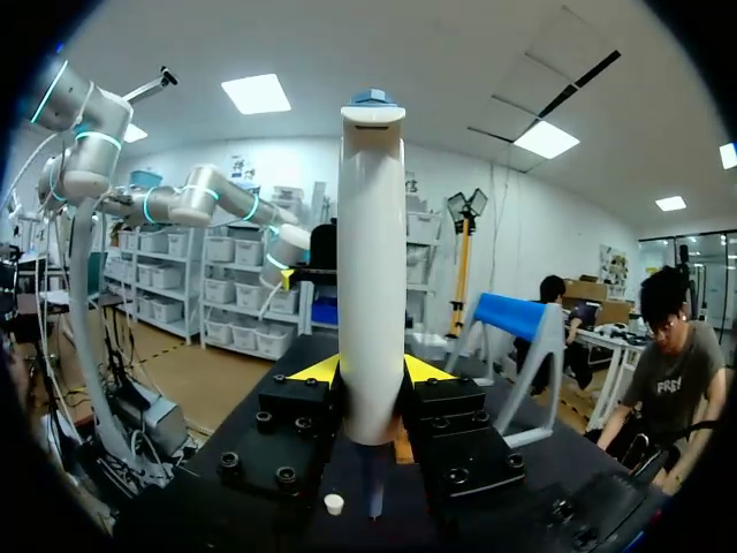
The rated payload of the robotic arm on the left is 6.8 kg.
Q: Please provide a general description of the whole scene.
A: A black gripper holds a pale, elongated object upright in the foreground of a brightly lit indoor workspace. A jointed robotic arm with glowing rings is on the left, and shelves of storage bins stand along the back wall. Two people are seated on the right, one of them near a desk.
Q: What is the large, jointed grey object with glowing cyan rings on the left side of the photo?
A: It is a robotic arm.
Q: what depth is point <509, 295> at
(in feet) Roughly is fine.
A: The camera is 9 ft from point <509, 295>.
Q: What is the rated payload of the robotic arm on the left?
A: 6.8 kg
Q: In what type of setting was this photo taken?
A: An indoor robotics laboratory or workshop.
